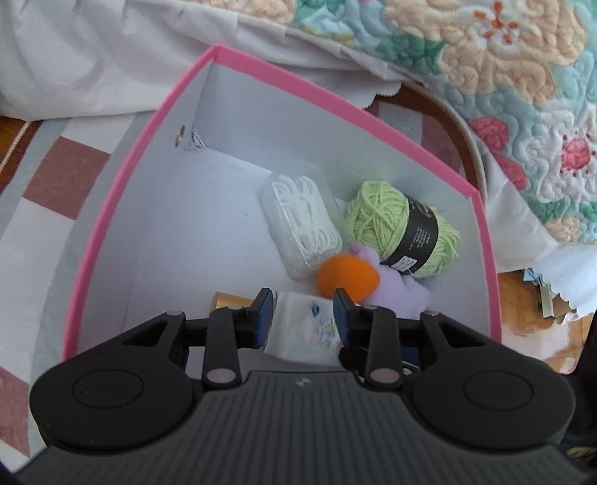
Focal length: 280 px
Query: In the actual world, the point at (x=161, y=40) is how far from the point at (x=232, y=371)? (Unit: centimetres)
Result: approximately 25.2 cm
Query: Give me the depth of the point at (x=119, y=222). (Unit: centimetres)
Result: approximately 10.6 cm
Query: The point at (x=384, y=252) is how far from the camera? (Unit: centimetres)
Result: approximately 23.5 cm
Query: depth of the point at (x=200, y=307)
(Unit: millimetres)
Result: approximately 192 mm
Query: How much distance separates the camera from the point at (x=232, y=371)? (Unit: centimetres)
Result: approximately 6.2 cm
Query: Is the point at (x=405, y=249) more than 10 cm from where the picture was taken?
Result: yes
